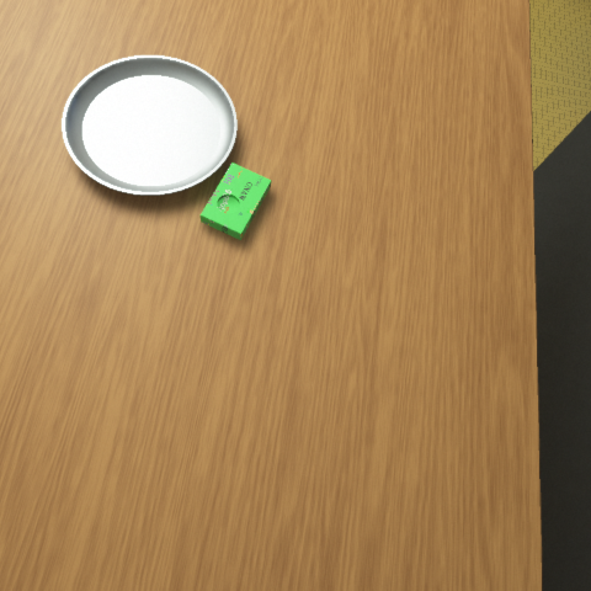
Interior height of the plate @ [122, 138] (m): 0.011
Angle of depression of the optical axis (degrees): 67
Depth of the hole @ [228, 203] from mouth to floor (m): 0.004
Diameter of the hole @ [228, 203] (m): 0.021
